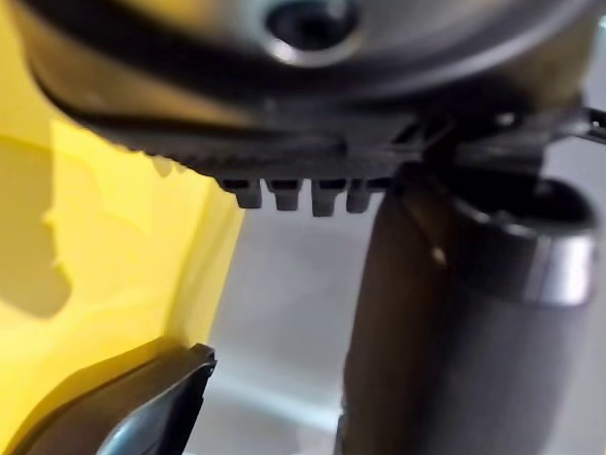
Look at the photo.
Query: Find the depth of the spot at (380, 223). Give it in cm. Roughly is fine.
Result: About 6cm
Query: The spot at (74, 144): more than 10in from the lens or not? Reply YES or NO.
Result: NO
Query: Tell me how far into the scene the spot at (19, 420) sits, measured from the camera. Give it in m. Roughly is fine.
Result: About 0.15m
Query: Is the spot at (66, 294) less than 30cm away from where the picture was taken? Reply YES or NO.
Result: YES
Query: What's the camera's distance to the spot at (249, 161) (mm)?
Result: About 73mm
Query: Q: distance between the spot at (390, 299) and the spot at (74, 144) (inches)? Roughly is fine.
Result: About 6in
